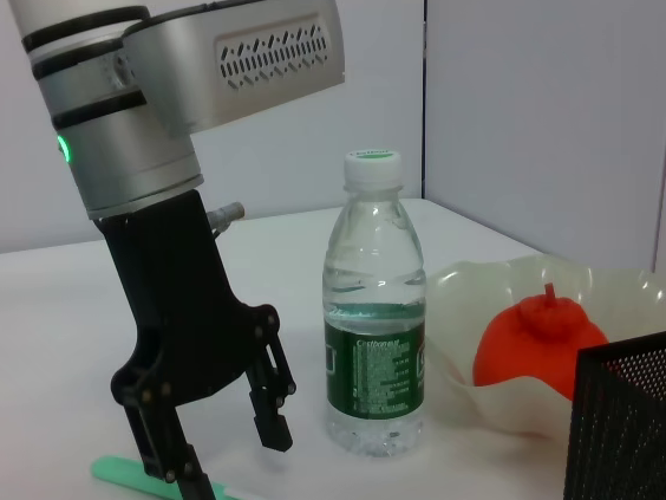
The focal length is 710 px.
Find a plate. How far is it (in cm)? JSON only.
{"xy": [501, 290], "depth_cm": 55.6}
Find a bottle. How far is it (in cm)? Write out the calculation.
Location: (373, 303)
Opposite edges: (374, 151), (374, 455)
Size in pixels = 455 − 151 = 304 px
True size ≈ 17.7 cm
Distance from the camera = focal length × true size ÷ size in pixels = 710 × 17.7 ÷ 304 = 41.3 cm
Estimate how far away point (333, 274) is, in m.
0.400
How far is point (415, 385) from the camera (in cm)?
41.3
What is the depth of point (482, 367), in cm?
45.8
